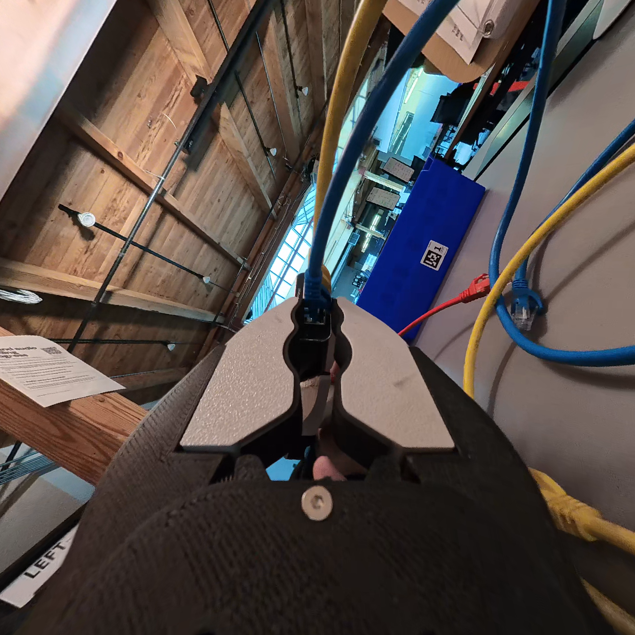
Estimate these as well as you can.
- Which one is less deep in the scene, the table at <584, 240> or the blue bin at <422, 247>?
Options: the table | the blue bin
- the table
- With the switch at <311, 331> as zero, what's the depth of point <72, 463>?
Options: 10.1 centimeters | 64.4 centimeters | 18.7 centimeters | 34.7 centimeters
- 64.4 centimeters
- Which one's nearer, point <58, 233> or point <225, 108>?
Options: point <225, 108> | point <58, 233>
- point <58, 233>
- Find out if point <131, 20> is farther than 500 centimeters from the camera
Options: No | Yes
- No
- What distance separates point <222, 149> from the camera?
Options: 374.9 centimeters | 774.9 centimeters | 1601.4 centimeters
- 374.9 centimeters
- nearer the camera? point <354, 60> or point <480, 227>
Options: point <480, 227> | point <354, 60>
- point <354, 60>
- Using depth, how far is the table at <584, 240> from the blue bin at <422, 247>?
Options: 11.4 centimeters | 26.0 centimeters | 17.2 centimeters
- 26.0 centimeters
